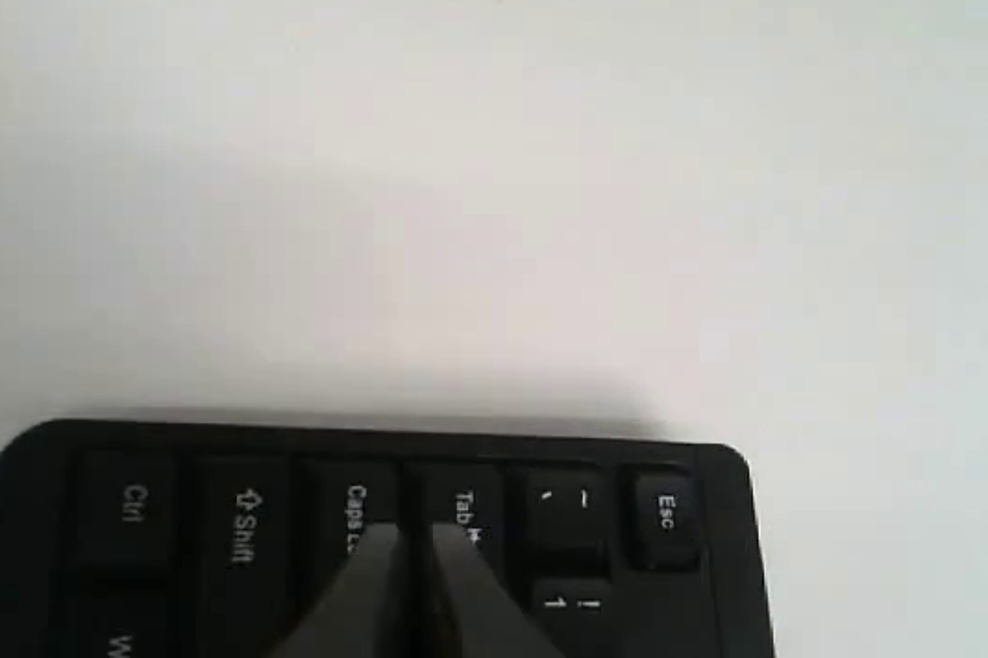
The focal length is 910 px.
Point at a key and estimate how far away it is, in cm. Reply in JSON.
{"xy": [245, 605], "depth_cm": 14.9}
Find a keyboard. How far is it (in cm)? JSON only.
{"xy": [147, 559], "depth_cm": 14.9}
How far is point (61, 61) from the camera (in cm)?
20.0
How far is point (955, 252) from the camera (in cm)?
22.3
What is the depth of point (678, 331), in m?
0.202
